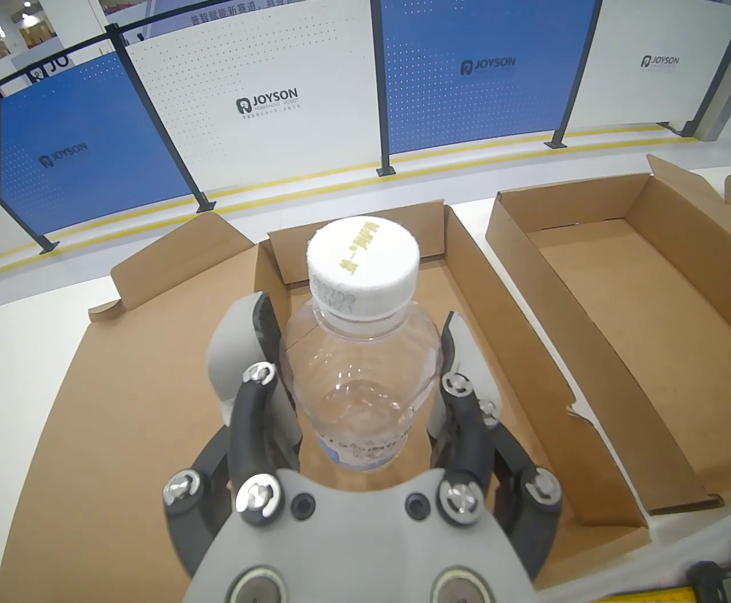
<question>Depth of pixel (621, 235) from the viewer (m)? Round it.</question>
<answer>The camera is separated from pixel (621, 235) by 0.3 m.</answer>
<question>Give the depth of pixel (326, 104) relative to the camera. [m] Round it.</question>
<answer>Relative to the camera, pixel (326, 104) sits at a depth of 1.8 m.</answer>
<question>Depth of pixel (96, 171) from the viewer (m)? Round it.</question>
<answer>From where the picture was taken, pixel (96, 171) is about 1.9 m away.</answer>
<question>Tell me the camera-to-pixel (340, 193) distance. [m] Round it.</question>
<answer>Pixel (340, 193) appears at a camera distance of 2.0 m.</answer>
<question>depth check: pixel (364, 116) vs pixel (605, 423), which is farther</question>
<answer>Comparing pixel (364, 116) with pixel (605, 423), the object at greater depth is pixel (364, 116).</answer>
